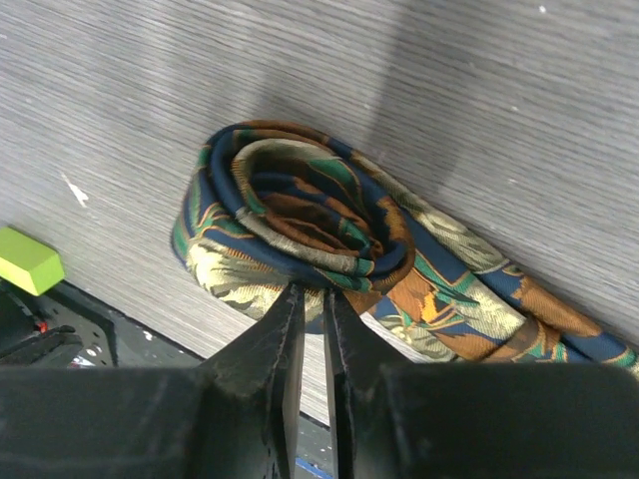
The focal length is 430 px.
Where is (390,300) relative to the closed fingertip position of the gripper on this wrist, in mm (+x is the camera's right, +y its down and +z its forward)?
(32, 5, 29)

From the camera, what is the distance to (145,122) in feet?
0.63

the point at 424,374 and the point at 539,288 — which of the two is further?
the point at 539,288

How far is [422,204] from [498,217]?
2.6cm

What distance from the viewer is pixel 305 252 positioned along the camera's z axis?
0.404 ft

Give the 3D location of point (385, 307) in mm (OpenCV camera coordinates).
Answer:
(28, 29, 182)

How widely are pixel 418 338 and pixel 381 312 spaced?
1.9 cm

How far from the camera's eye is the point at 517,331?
6.09 inches

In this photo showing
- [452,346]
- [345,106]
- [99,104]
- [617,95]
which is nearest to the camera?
[617,95]

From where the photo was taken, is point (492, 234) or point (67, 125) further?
point (67, 125)

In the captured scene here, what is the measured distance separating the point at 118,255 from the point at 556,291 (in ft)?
0.79

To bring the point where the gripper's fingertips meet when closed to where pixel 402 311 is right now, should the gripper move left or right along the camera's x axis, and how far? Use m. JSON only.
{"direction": "right", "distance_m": 0.037}

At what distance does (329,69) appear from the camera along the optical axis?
0.14 meters

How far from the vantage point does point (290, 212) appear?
5.33 inches

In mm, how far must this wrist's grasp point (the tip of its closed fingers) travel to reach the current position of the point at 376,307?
45

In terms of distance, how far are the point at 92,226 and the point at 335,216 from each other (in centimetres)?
18.9

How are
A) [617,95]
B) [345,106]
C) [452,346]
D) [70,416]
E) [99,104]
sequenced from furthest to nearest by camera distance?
1. [99,104]
2. [452,346]
3. [345,106]
4. [617,95]
5. [70,416]

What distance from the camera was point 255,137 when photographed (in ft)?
0.46

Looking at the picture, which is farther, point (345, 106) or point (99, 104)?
point (99, 104)

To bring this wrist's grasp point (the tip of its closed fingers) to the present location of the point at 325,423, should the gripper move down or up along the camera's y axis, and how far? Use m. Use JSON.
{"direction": "down", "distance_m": 0.100}

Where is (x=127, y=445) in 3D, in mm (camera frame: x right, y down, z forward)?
(-14, 15, 30)

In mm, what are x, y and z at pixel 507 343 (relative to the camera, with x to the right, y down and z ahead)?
(69, 38, 157)

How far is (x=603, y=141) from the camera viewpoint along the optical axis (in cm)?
12.0

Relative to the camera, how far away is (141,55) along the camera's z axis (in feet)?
0.56

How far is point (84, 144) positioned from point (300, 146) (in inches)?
5.47

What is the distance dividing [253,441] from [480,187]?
0.12 metres

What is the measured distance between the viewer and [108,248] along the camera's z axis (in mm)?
268
